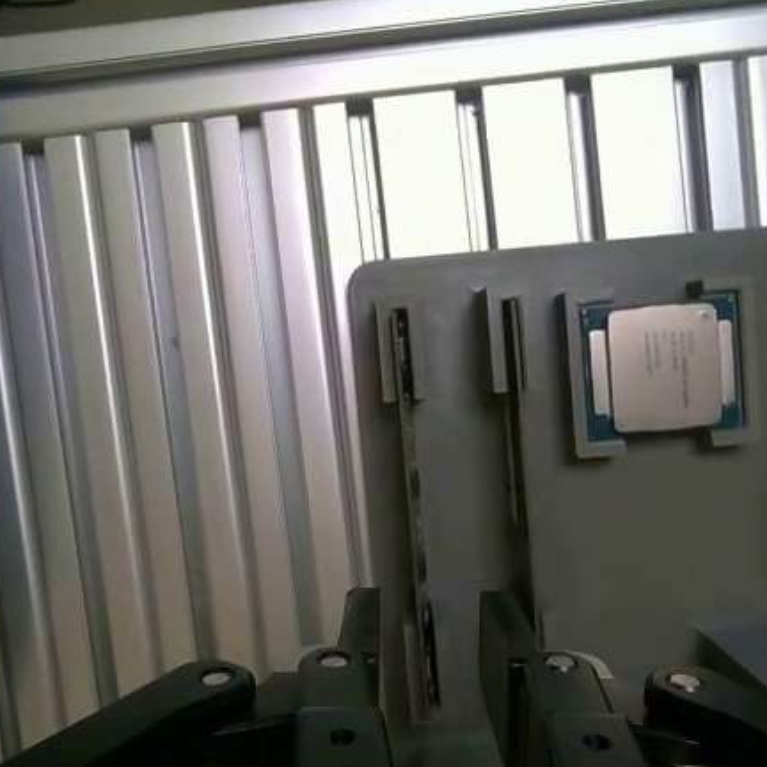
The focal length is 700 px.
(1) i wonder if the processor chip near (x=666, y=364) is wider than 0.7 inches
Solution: yes
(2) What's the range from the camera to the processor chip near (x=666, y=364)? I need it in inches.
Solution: 9
